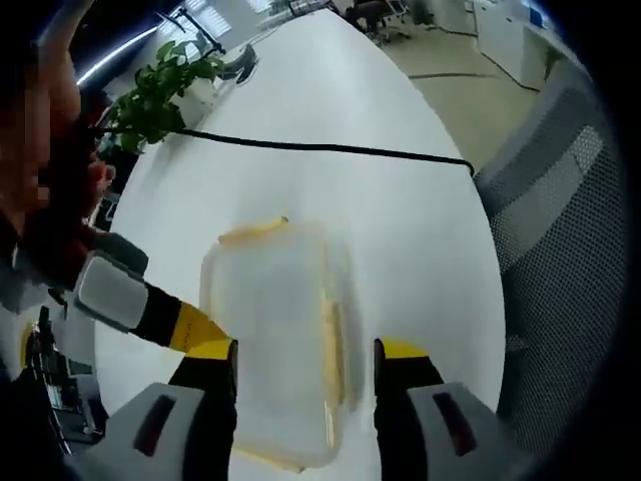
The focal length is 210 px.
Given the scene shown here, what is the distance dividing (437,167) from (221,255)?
27.5 centimetres

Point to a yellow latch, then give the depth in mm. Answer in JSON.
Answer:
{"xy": [250, 231], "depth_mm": 247}

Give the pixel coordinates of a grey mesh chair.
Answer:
(561, 241)

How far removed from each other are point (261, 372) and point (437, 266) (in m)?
0.198

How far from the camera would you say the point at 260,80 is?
0.429 metres

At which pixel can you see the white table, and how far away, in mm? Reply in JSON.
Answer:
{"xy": [331, 190], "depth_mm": 225}

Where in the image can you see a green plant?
[150, 100]

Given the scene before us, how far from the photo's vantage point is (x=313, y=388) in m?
0.162

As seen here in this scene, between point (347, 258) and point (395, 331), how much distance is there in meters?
0.079

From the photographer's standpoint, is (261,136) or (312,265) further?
(261,136)

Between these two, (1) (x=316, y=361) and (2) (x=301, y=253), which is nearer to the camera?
(1) (x=316, y=361)

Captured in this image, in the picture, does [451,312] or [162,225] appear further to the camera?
[162,225]

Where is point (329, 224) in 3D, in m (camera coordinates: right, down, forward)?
(0.013, -0.017, 0.212)

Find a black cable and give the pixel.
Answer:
[321, 147]

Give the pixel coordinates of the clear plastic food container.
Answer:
(275, 341)

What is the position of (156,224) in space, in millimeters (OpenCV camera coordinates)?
(-358, -39, 379)

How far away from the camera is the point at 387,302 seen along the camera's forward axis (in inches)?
6.59

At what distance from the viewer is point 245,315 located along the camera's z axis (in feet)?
0.701

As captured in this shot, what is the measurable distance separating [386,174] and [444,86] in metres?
1.731

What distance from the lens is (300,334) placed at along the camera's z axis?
18.5 centimetres

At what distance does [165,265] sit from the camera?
1.022 ft

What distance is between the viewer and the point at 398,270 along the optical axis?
17.3 cm

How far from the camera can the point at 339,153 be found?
238 mm
